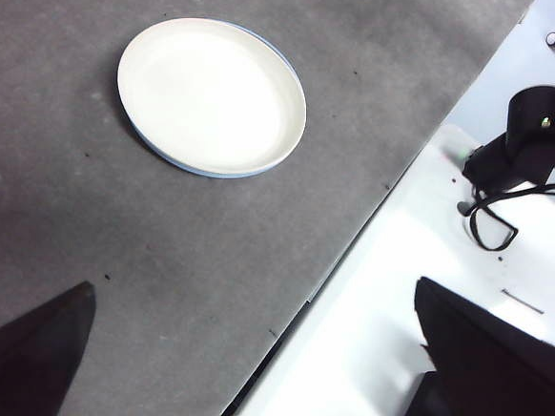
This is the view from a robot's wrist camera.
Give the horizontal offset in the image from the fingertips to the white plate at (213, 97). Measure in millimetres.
50 left

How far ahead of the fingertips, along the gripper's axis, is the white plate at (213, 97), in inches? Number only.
15.1

